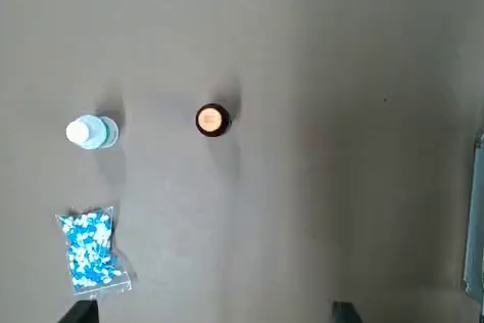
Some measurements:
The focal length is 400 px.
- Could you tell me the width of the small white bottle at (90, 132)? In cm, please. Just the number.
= 4
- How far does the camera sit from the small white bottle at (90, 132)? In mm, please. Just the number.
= 514
